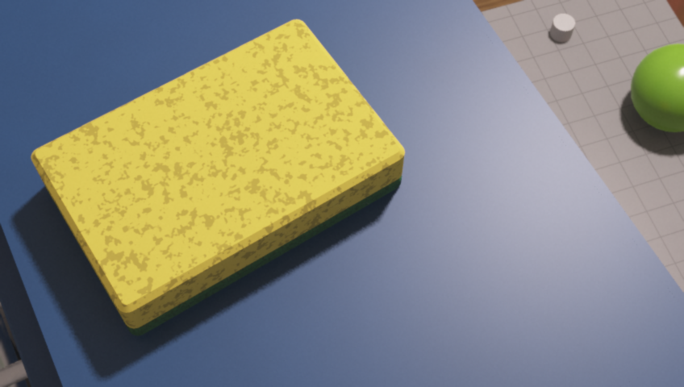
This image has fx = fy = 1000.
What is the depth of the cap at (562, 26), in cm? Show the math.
Actual span ≈ 2.4 cm
Edges: (558, 40), (566, 14)
Span in pixels = √((566 − 558)² + (40 − 14)²) = 27 px
Depth = focal length × actual span ÷ span in pixels = 1000 × 2.4 ÷ 27 = 88.9 cm
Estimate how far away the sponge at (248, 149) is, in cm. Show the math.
Actual span ≈ 11.4 cm
Edges: (80, 246), (356, 88)
Span in pixels = √((356 − 80)² + (246 − 88)²) = 318 px
Depth = focal length × actual span ÷ span in pixels = 1000 × 11.4 ÷ 318 = 35.8 cm
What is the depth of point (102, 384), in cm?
33.8
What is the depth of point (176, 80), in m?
0.37
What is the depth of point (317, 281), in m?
0.36
